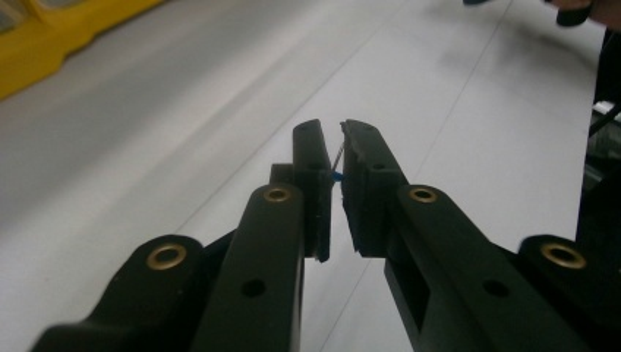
**does the organiser near (50, 37) exceed 0.14m in distance from the camera
a. No
b. Yes**
b. Yes

**I want to know how far the white table near (182, 147) is from the organiser near (50, 37).
a. 0.023m
b. 0.048m
c. 0.099m**
c. 0.099m

**Which is closer: the point at (322, 245), the white table near (182, 147)?
a. the point at (322, 245)
b. the white table near (182, 147)**
a. the point at (322, 245)

**is the point at (208, 323) behind the point at (224, 192) depth-wise
a. No
b. Yes**
a. No

**depth of the point at (494, 94)
a. 0.649m
b. 0.183m
c. 0.425m
d. 0.279m**
d. 0.279m

**Need depth of the point at (350, 247) from the camera.
a. 0.180m
b. 0.123m**
a. 0.180m

**If you measured straight from the point at (542, 56) to the point at (224, 192) with a ruler, what would you get?
a. 0.351m
b. 0.234m**
a. 0.351m

